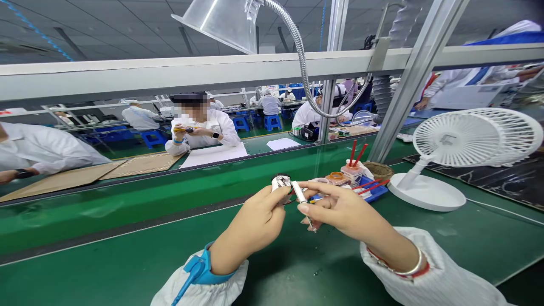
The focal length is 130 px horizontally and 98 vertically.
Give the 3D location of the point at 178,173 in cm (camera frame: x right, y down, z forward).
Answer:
(-48.7, 14.6, 68.6)

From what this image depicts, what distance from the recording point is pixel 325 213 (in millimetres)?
152

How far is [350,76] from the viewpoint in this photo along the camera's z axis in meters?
0.595

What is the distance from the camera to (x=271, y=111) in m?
3.556

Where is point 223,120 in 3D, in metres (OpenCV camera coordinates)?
(-0.350, -0.296, 0.942)

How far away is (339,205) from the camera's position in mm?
166

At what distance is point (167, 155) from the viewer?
95.0cm

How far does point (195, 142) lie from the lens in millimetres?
1005

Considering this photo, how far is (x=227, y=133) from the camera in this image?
0.941 metres

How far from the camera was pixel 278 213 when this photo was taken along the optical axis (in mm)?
179

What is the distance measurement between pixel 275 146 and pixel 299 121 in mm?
591

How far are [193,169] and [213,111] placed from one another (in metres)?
0.544

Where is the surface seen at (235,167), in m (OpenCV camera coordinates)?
(-0.220, 0.124, 0.798)

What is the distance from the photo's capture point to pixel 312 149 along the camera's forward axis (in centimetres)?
105.3
